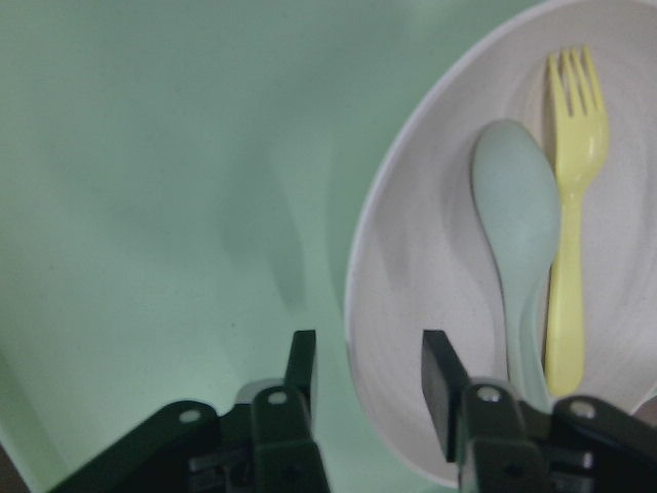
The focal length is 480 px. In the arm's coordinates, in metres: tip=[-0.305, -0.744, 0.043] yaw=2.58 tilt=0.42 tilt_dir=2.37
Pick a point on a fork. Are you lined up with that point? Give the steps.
Fork: at (576, 95)
Going straight down, the gripper lands at: (356, 345)
Offset right in the image ~ 0.088 m
Offset up in the image ~ 0.084 m
Image right, in the arm's axes = (cos(yaw), sin(yaw)) = (cos(2.58), sin(2.58)) = (-0.846, 0.533)
Image up, in the arm's axes = (-sin(yaw), cos(yaw)) = (-0.533, -0.846)
Move = offset right * image right + offset up * image up = 0.088 * (-0.846, 0.533) + 0.084 * (-0.533, -0.846) = (-0.119, -0.024) m
New position = tip + move = (-0.305, -0.744) + (-0.119, -0.024) = (-0.424, -0.768) m
Length of the move = sqrt((-0.119)**2 + (-0.024)**2) = 0.121 m
Lined up (within 0.02 m)? 0.121 >= 0.02, so no
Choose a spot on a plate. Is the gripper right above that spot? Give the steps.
Plate: at (423, 272)
Going straight down, the gripper lands at: (356, 345)
Offset right in the image ~ 0.035 m
Offset up in the image ~ 0.017 m
Image right, in the arm's axes = (cos(yaw), sin(yaw)) = (cos(2.58), sin(2.58)) = (-0.846, 0.533)
Image up, in the arm's axes = (-sin(yaw), cos(yaw)) = (-0.533, -0.846)
Move = offset right * image right + offset up * image up = 0.035 * (-0.846, 0.533) + 0.017 * (-0.533, -0.846) = (-0.039, 0.004) m
New position = tip + move = (-0.305, -0.744) + (-0.039, 0.004) = (-0.344, -0.740) m
Length of the move = sqrt((-0.039)**2 + 0.004**2) = 0.039 m
Lined up (within 0.02 m)? 0.039 >= 0.02, so no
